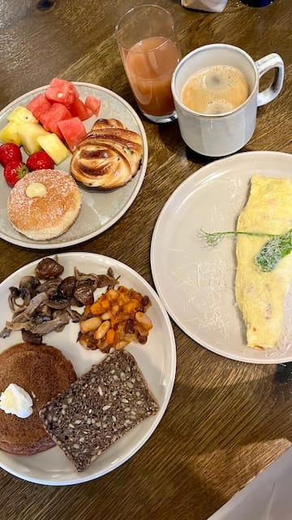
Q1. I'd like to know the width of the cinnamon roll. Use millimetres. Digits only.
A1. 82

Q2. Please estimate how far the glass of juice seen at (149, 58) lies from the cinnamon roll seen at (107, 156). Use millimetres. Digits only.
A2. 112

Q3. The white coffee mug — how wide is it in reality? Use millimetres. Digits only.
A3. 97

Q4. What's the overall length of the glass of juice seen at (149, 58)? Use millimetres. Digits only.
A4. 129

Q5. Confirm or deny: the glass of juice seen at (149, 58) is wider than 40 millimetres.
A5. Yes

